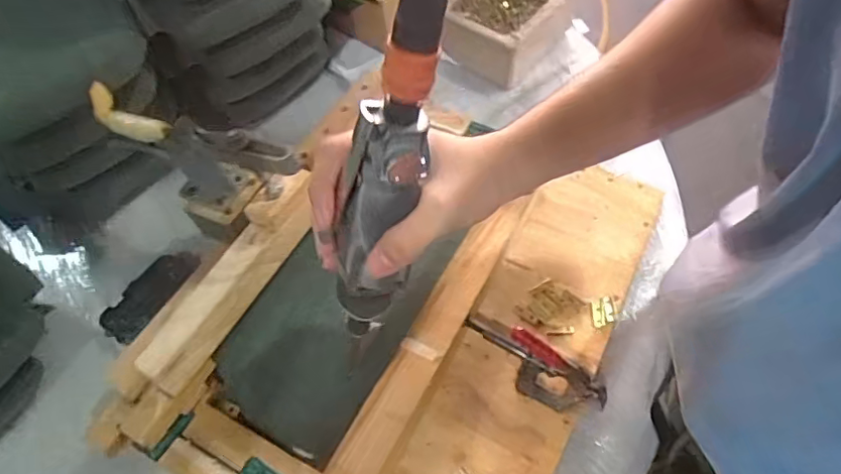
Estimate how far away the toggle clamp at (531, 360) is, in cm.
55.5
